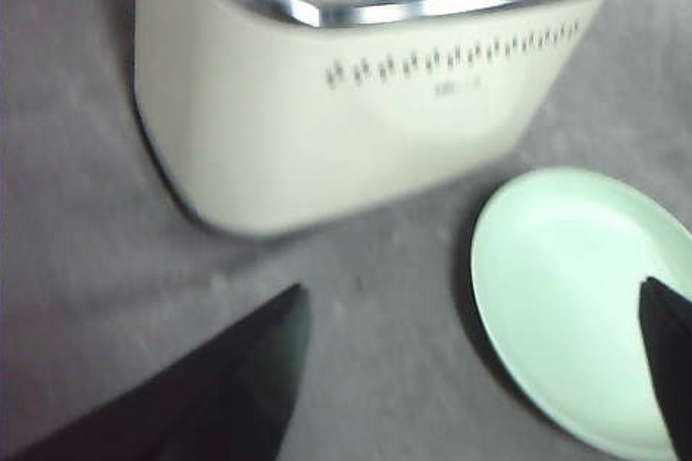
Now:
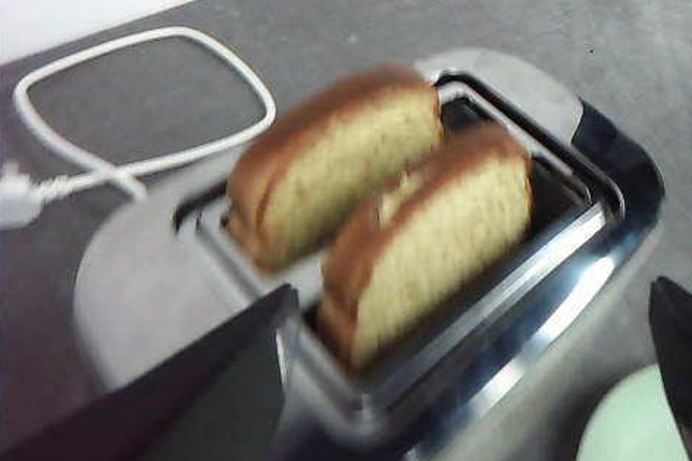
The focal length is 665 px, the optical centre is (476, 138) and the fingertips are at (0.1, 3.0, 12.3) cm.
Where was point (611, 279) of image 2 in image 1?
[554, 1]
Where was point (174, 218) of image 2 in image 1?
out of view
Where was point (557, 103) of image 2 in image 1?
out of view
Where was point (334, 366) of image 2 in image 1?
out of view
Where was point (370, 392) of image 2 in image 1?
out of view
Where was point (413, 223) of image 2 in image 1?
out of view
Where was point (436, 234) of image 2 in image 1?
out of view
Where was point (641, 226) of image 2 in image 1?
out of view
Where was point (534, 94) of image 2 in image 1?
out of view
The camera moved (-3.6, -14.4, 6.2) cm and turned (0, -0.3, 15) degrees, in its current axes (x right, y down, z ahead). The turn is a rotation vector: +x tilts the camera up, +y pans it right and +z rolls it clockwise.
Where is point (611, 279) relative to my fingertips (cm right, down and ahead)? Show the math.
Same point in image 1: (554, 1)
Lens distortion: small
Corrected for the turn = (554, 1) rotated by (0, 0.3, -15) degrees = (519, -15)
Disparity in y = -15 - 279 = -294 px
Pixels from centre = -15 - 138 = -153 px
Depth = (focal length · move down - pixels from centre · move ahead) / disparity = (665 · (-14.4) - (-153) · 6.2) / (-294) = (-9576 - (-948.6)) / (-294) = -8627.4 / (-294) = 29.3 cm
Right of the camera = (x - centre x) · depth / focal length = (611 - 476) · 29.3 / 665 = 5.9 cm
Down from the camera = (y - centre y) · depth / focal length = (279 - 138) · 29.3 / 665 = 6.2 cm
Offset = (right, down, depth) - fingertips = (5.9, 6.2, 29.3) - (0.1, 3.0, 12.3) = (5.8, 3.2, 17.0) cm
Would closing now pinch that exact spot? no
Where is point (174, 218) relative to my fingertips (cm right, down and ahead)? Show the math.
Same point in image 1: out of view, so can't triangulate
Depth by eye ≈ 26.5 cm
Right of the camera = (x - centre x) · depth / focal length = (174 - 476) · 26.5 / 665 = -12.0 cm
Down from the camera = (y - centre y) · depth / focal length = (218 - 138) · 26.5 / 665 = 3.2 cm
Offset = (right, down, depth) - fingertips = (-12.0, 3.2, 26.5) - (0.1, 3.0, 12.3) = (-12.1, 0.2, 14.2) cm
Would closing now pinch that exact spot? no
